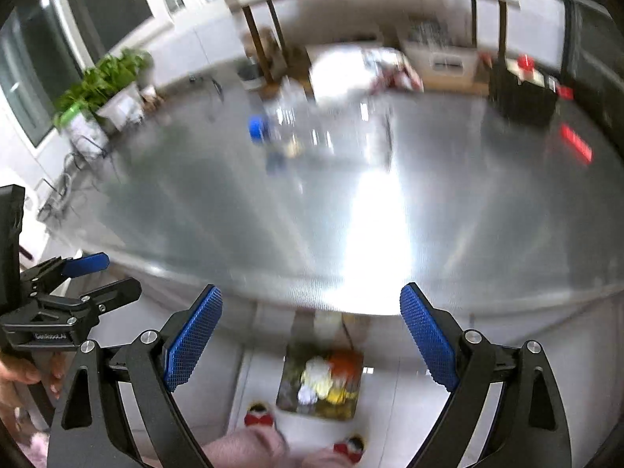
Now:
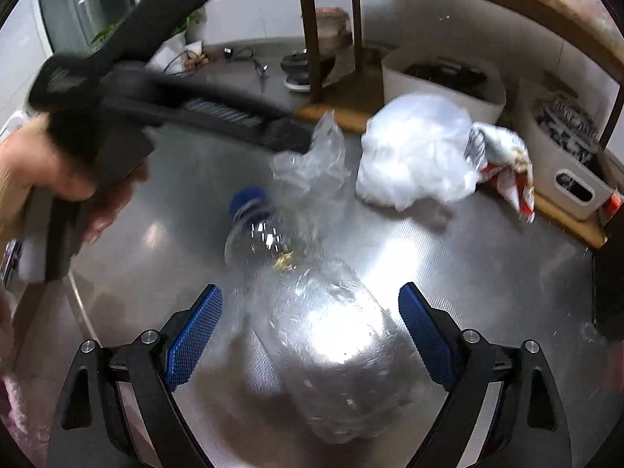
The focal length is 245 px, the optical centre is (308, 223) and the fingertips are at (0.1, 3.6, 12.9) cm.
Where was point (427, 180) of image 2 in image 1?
[352, 85]
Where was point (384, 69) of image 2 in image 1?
[308, 48]
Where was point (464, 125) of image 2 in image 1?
[359, 54]
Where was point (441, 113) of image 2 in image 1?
[346, 52]
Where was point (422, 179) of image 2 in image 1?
[350, 86]
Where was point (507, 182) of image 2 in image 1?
[400, 77]
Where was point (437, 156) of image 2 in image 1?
[353, 74]
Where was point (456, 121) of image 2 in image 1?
[355, 54]
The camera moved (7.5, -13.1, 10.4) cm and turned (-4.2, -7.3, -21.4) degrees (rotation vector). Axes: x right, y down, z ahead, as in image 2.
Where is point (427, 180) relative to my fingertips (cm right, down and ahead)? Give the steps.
Match in image 1: (352, 85)
Lens distortion: too large to triangulate
Depth ~ 14.8 cm
Right of the camera ~ 8.0 cm
Down from the camera ~ -2.9 cm
Offset = (right, down, depth) - fingertips = (8.0, -2.9, 14.8) - (0.1, 3.6, 12.9) = (7.9, -6.5, 1.9) cm
Between the fingers? no
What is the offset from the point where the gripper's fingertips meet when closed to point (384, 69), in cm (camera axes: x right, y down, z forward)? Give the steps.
Match in image 1: (308, 48)
Lens distortion: too large to triangulate
Depth ~ 20.5 cm
Right of the camera ~ 7.8 cm
Down from the camera ~ -15.7 cm
Offset = (right, down, depth) - fingertips = (7.8, -15.7, 20.5) - (0.1, 3.6, 12.9) = (7.7, -19.3, 7.6) cm
Between the fingers? no
